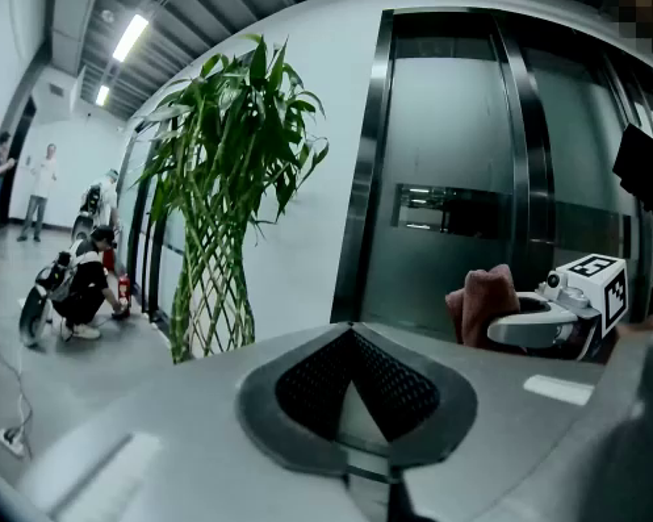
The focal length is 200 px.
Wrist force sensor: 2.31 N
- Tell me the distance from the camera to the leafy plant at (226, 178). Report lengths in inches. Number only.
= 21.5
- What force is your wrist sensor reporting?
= 2.31 N
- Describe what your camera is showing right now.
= A wide-angle view over a grey surface shows a gripper holding a reddish-brown cloth, a tall plant with woven stems, glass panels in dark frames, and a few people in a hallway on the left.
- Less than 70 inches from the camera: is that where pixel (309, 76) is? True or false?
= true
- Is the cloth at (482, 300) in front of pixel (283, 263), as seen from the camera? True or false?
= true
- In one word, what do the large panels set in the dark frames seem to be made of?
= Glass
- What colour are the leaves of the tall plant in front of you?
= Green
